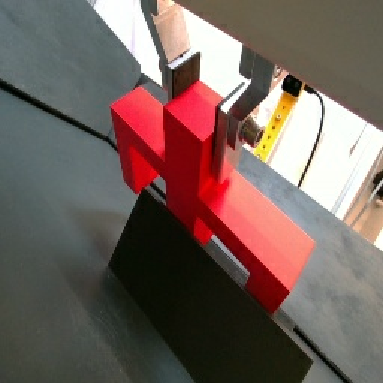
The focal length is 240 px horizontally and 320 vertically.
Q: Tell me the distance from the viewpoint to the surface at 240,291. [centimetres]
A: 12.5
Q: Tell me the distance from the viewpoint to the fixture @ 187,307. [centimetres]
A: 13.6
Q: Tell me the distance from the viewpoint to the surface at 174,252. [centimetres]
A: 14.2
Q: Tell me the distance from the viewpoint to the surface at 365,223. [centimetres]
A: 242.6
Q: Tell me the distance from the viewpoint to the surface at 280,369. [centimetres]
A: 11.4
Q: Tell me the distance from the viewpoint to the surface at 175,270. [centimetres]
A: 14.1
